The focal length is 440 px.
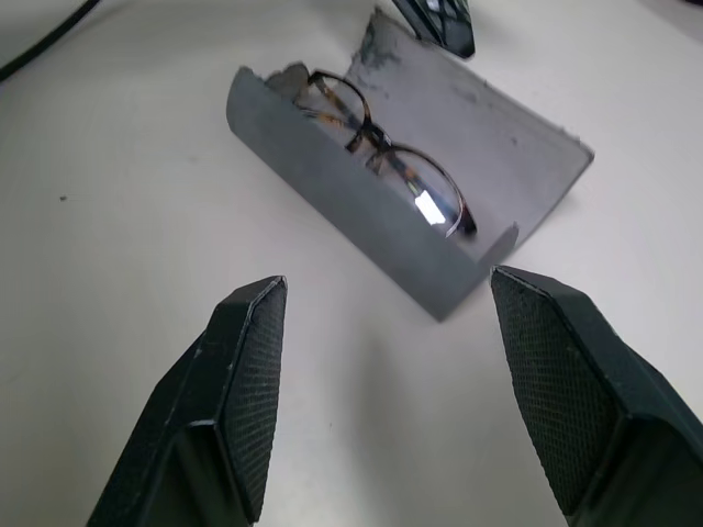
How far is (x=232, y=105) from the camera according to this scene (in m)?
0.219

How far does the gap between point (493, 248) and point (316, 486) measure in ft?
0.448

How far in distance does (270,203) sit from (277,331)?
0.137 meters

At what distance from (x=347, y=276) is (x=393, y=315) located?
0.028m

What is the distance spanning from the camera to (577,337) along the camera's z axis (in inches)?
2.65

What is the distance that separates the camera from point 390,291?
7.74 inches

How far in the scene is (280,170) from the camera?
21.7 cm

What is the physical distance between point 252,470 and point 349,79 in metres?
0.258

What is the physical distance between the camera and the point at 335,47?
0.298 m

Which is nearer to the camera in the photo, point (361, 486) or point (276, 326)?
point (276, 326)

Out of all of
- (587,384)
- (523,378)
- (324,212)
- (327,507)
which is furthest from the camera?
(324,212)

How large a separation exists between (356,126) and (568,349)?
0.213m

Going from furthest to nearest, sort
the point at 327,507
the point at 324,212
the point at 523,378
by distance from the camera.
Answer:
the point at 324,212, the point at 327,507, the point at 523,378

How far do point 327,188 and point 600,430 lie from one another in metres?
0.156

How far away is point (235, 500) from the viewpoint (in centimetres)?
6.5

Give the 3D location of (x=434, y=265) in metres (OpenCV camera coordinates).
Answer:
(0.036, 0.001, 0.176)

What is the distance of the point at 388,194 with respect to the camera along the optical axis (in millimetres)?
184

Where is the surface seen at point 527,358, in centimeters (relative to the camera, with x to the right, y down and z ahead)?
(3.5, 1.8, 8.3)

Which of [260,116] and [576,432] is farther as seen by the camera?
[260,116]

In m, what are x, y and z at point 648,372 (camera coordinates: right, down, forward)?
(0.044, 0.016, 0.062)

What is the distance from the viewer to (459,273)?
173 millimetres

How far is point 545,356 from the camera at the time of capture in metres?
0.075

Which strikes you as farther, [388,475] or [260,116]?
[260,116]
